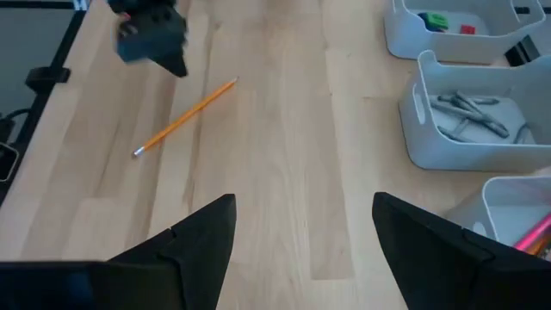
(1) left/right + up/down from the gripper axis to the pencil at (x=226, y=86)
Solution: 86 millimeters left and 7 millimeters up
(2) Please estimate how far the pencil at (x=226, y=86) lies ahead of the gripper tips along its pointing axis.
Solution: ~332 millimeters
